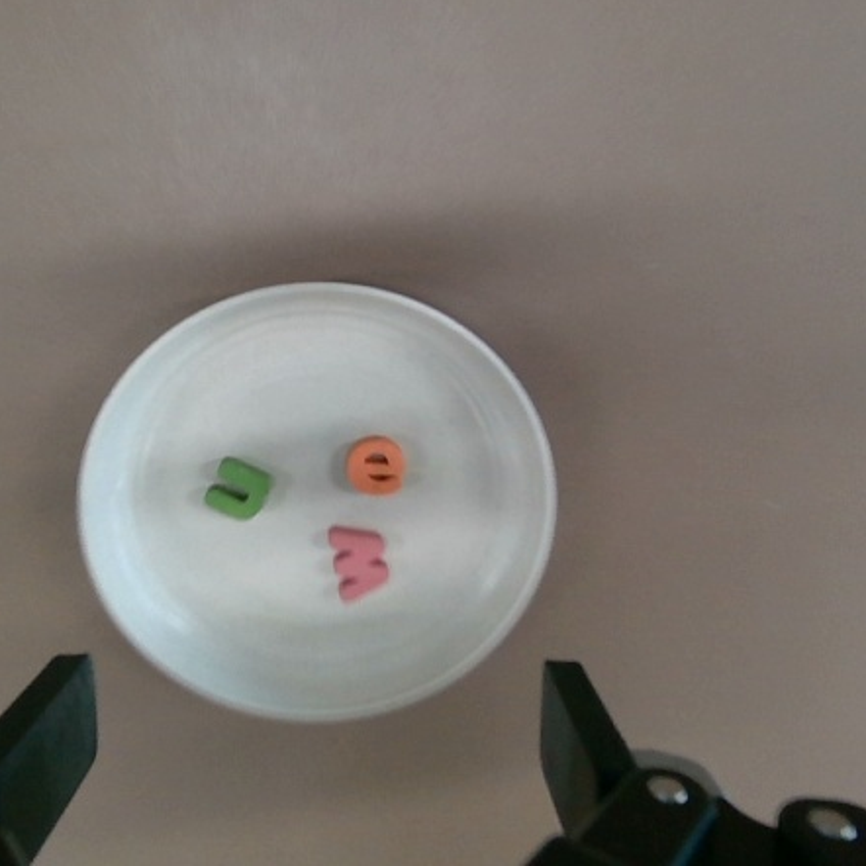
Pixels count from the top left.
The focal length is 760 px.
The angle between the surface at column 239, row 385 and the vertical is 86°.
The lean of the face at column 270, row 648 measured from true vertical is 71°.
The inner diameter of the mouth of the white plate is 19 centimetres.
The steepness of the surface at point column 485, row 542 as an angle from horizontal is 23°.
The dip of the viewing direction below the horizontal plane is 70°.
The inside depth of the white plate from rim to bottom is 2 centimetres.
